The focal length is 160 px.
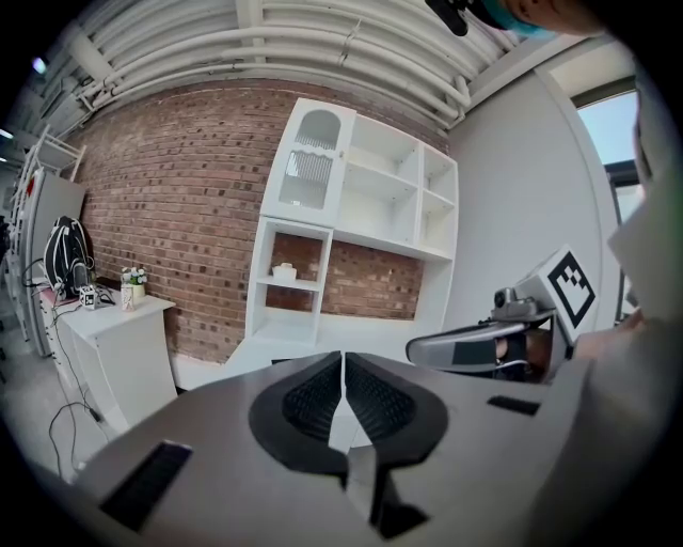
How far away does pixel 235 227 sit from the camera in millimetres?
814

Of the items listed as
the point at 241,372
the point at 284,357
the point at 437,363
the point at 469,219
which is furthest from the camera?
the point at 469,219

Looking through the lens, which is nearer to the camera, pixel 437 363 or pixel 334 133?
pixel 437 363

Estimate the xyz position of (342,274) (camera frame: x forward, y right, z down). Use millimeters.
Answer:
(975, 17, 1)

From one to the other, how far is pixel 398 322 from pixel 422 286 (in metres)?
0.284

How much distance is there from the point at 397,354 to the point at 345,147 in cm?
96.3

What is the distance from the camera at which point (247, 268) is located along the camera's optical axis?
33.42 inches

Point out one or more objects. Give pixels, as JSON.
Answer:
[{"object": "window", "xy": [626, 135]}]

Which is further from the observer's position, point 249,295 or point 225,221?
point 225,221

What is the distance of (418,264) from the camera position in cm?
110.1

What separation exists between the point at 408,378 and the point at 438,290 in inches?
38.44

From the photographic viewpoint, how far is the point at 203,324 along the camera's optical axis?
805mm

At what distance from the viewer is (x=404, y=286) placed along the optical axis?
1084mm

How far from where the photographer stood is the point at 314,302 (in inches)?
30.36

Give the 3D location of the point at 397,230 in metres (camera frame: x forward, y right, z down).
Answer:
(0.858, 0.328, -0.246)

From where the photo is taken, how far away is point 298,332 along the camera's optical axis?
732 millimetres

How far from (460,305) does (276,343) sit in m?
1.191

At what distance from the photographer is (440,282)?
85.7 cm
